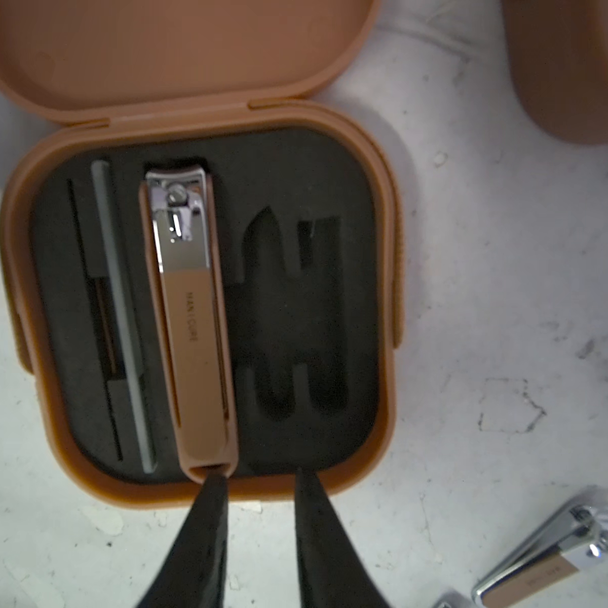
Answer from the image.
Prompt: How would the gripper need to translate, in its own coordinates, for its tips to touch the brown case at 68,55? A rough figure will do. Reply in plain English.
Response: To land the fingertips on the brown case at 68,55, translate the gripper 2 in to the left, 4 in up and 2 in forward.

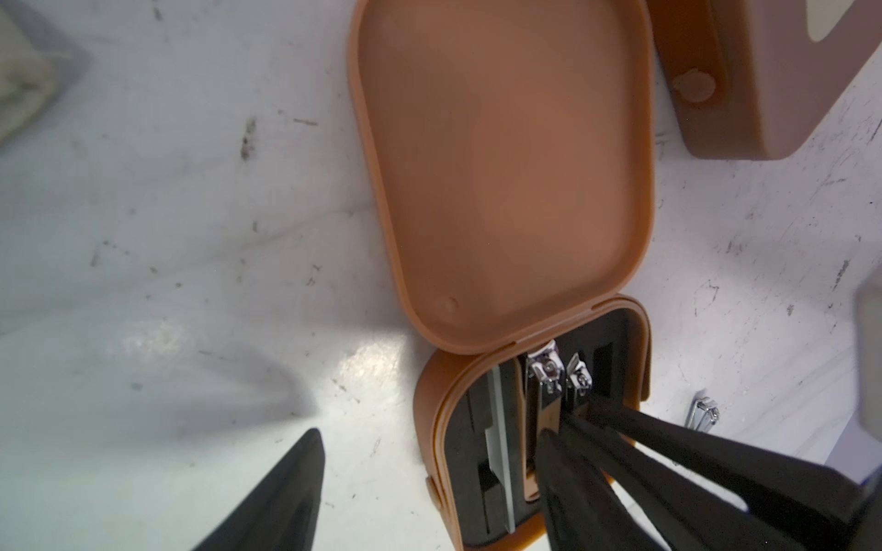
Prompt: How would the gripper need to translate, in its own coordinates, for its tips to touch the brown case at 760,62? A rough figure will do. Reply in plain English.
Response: To land the fingertips on the brown case at 760,62, translate the gripper 4 in to the right, 4 in up and 2 in forward.

